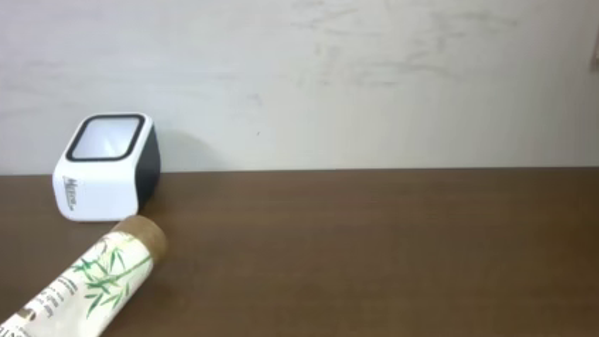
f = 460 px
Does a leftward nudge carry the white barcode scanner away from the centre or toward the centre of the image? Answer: away from the centre
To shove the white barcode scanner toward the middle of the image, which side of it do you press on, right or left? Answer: left
